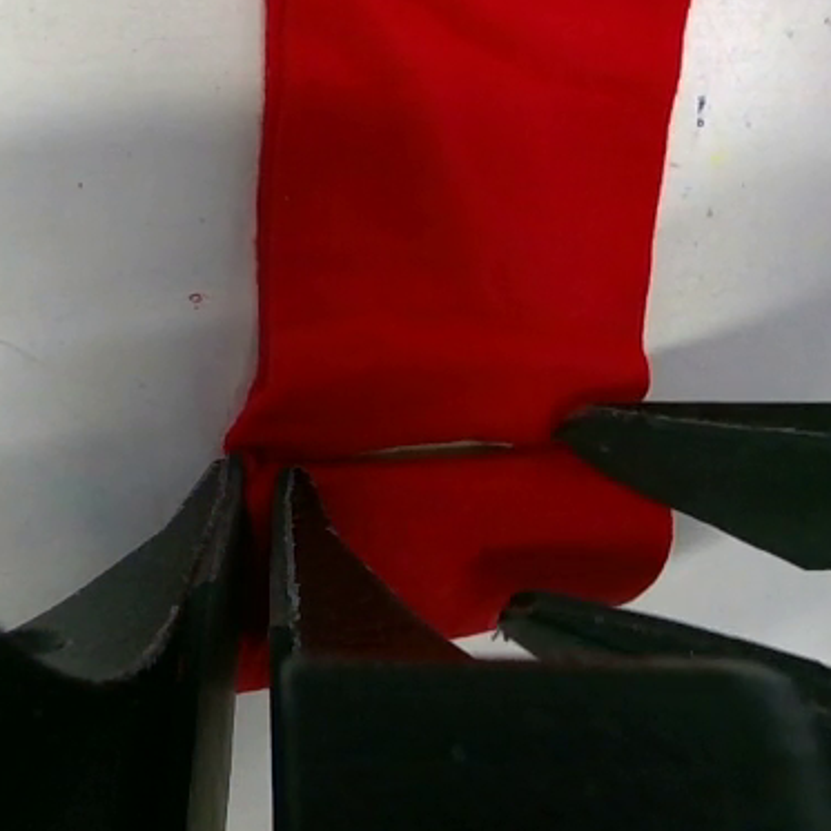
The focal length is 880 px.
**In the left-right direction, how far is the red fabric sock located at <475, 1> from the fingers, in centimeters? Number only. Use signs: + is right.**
+3.6

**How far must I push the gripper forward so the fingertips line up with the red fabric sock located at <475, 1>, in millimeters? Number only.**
63

